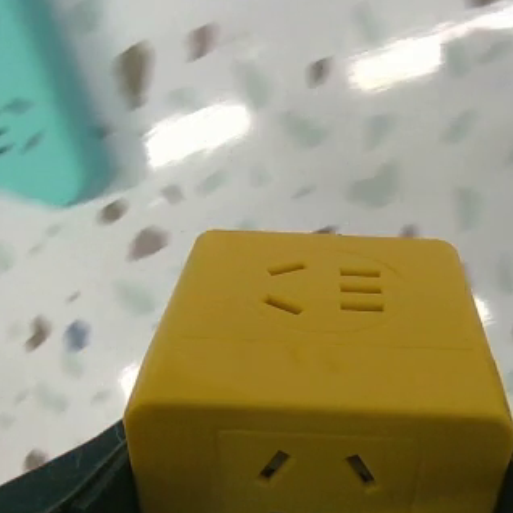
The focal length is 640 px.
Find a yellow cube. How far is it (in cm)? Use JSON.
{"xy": [318, 421], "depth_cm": 9.3}
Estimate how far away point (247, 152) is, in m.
0.258
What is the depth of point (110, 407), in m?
0.323
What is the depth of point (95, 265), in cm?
29.4
